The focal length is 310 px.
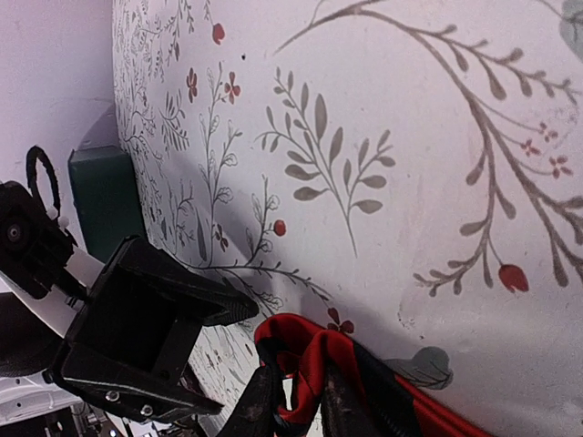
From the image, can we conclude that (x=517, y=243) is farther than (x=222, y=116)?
No

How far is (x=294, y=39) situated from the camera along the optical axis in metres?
0.076

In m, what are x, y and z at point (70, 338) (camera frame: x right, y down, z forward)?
(-0.112, 0.061, 0.121)

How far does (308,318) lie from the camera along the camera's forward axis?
0.106 meters

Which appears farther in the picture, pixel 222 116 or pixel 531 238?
pixel 222 116

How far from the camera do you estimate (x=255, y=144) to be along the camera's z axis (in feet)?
0.347

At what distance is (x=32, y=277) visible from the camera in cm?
10.0

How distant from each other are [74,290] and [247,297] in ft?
0.304

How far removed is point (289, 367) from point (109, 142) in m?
0.559

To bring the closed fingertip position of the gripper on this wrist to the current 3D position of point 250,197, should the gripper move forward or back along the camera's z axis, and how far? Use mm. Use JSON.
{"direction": "forward", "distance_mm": 25}

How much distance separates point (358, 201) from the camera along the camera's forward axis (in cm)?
7.4

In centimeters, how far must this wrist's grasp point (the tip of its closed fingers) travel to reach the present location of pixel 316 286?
3.1

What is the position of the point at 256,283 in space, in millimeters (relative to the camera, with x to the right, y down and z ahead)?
(-16, 29, 134)

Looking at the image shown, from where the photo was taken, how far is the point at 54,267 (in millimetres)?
111

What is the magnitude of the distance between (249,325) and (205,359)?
18.0 cm

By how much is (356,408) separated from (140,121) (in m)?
0.293

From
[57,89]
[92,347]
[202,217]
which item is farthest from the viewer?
[57,89]

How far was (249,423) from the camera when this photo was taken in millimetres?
61

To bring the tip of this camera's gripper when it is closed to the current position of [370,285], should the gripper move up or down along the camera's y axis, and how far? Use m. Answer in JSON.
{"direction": "up", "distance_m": 0.034}

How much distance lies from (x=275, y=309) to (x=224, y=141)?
0.240ft

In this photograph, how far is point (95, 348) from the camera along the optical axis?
0.400ft

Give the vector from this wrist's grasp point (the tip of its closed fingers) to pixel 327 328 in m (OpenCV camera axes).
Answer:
(0.010, -0.015, 0.005)

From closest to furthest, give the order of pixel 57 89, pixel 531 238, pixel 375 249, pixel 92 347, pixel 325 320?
1. pixel 531 238
2. pixel 375 249
3. pixel 325 320
4. pixel 92 347
5. pixel 57 89

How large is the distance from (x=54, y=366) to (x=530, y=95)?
203 millimetres

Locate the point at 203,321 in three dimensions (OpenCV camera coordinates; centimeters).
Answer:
(-5.2, 6.2, 17.0)

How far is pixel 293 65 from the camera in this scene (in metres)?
0.079

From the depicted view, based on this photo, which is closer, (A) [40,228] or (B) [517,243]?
(B) [517,243]
